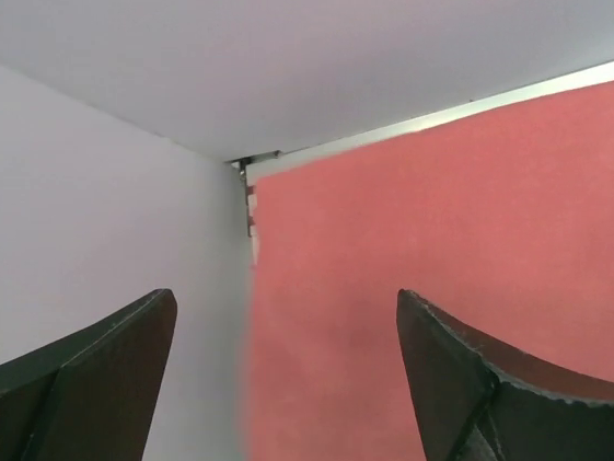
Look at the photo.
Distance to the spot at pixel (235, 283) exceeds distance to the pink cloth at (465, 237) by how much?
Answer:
roughly 5.1 in
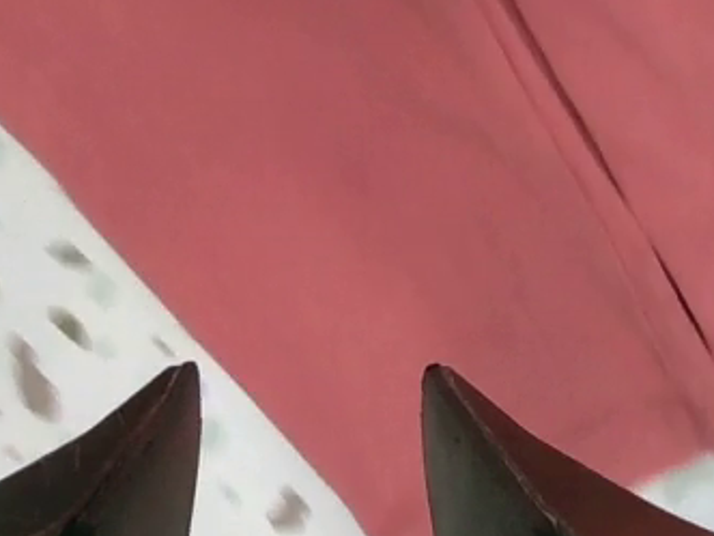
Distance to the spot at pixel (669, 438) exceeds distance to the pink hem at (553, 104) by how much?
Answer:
roughly 1.9 in
